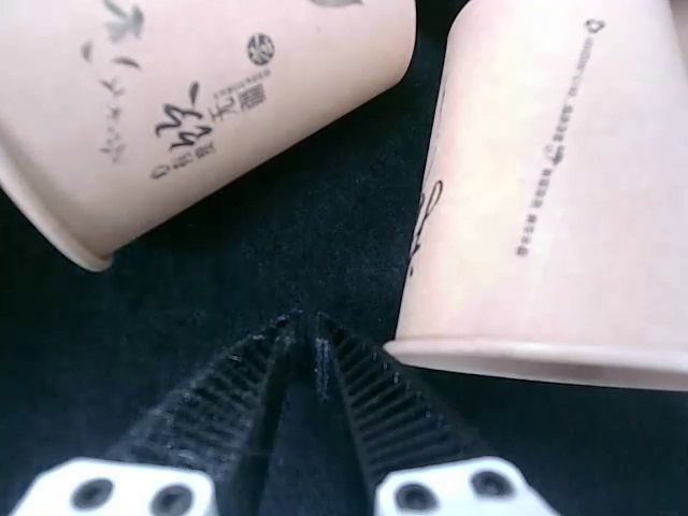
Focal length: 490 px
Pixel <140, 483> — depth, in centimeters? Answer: 7.3 cm.
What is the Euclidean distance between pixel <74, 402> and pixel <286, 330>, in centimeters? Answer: 6.2 cm.
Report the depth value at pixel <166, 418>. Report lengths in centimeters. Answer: 9.0 cm.
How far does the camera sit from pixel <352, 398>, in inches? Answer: 3.8 in.
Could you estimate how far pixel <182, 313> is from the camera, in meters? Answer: 0.138 m.
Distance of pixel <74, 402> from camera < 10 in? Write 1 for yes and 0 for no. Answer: 1
